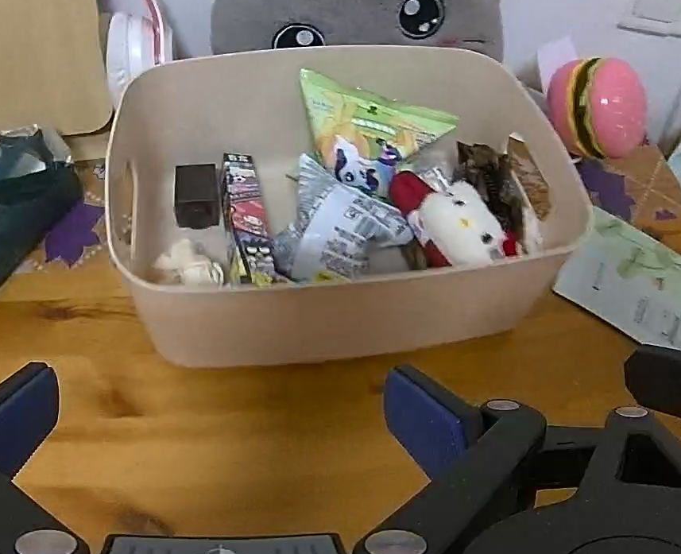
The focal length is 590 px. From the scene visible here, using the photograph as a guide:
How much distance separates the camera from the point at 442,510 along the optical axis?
0.073m

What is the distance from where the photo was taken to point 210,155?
47.8 cm

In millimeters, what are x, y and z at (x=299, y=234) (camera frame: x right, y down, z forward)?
(-28, -29, 410)

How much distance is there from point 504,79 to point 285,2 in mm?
183

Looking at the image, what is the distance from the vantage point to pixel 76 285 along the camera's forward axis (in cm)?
43.7

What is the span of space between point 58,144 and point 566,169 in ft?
1.297

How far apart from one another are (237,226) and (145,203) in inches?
3.61

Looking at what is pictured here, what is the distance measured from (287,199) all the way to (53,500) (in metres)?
0.283

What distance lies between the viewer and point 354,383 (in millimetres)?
429

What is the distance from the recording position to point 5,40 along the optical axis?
0.417 m

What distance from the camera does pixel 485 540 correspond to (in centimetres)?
6.7

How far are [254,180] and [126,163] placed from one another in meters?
0.098

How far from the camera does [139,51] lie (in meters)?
0.431

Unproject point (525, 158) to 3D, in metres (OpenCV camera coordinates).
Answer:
(0.144, -0.087, 0.437)

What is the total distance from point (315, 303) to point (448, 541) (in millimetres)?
254

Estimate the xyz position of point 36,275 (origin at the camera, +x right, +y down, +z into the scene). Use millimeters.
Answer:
(-242, 1, 436)

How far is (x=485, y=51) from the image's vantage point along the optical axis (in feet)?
1.621

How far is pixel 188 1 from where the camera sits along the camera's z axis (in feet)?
1.531
